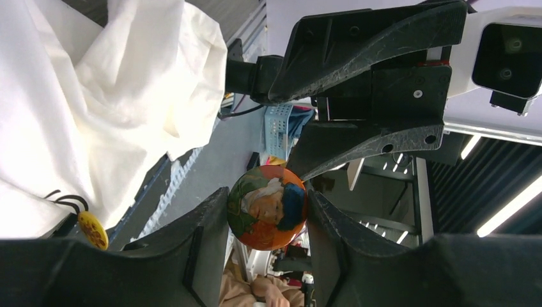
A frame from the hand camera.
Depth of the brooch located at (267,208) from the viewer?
~123 mm
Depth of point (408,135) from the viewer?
~194 mm
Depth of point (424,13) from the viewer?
~153 mm
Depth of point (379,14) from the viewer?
~169 mm
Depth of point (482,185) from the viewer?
~3456 mm
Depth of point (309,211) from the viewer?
~100 mm
